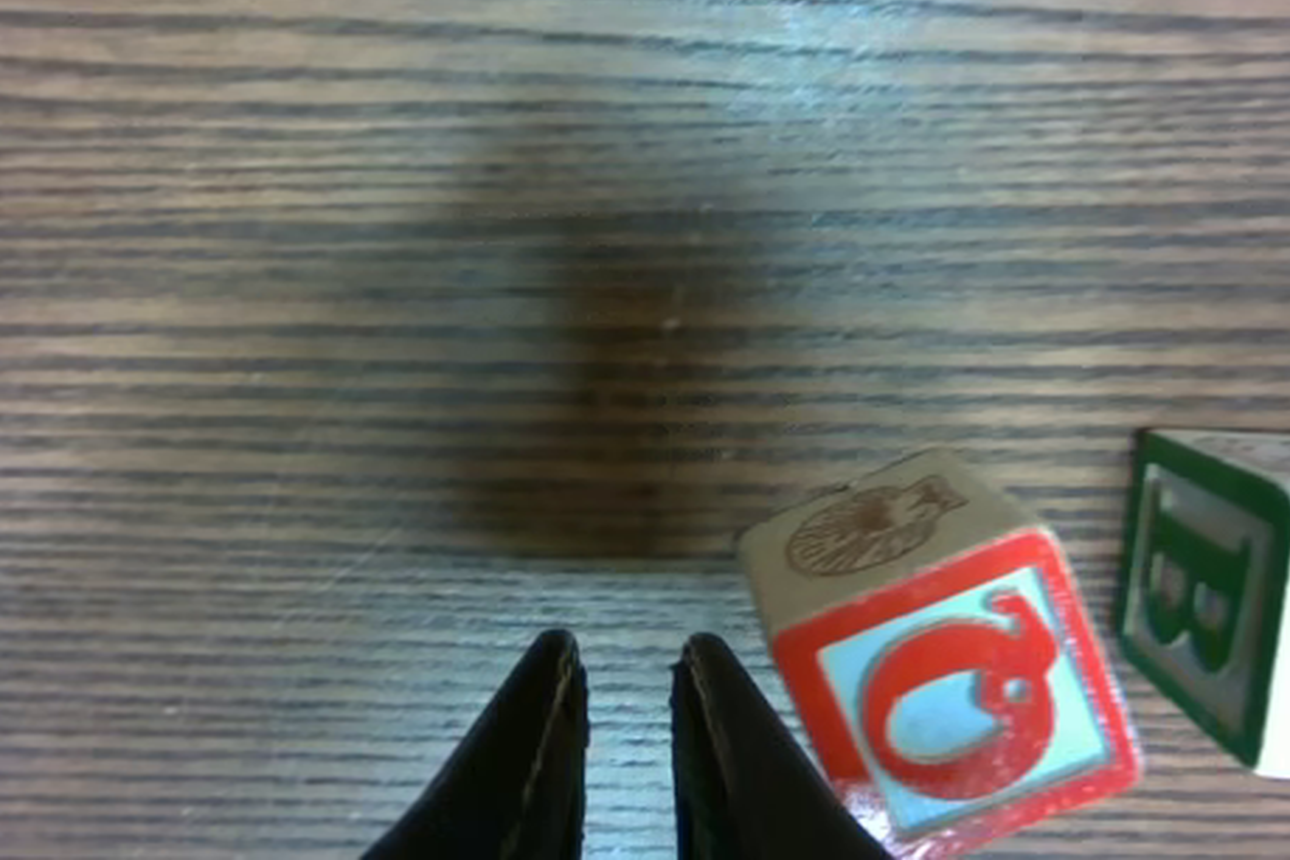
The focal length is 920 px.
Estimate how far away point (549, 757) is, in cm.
7.1
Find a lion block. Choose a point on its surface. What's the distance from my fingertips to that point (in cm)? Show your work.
Where the fingertips would meet: at (622, 685), depth ≈ 9.5 cm
Lion block: at (954, 692), depth ≈ 8.2 cm
Forward = object depth − fingertip depth = 8.2 − 9.5 = -1.3 cm
Right of the fingertips ≈ 3.0 cm
Down from the fingertips ≈ -0.4 cm
Total distance = √(forward² + right² + down²) = √((-1.3)² + 3.0² + (-0.4)²) = 3.3 cm
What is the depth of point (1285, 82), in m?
0.109
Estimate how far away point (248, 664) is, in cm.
12.3
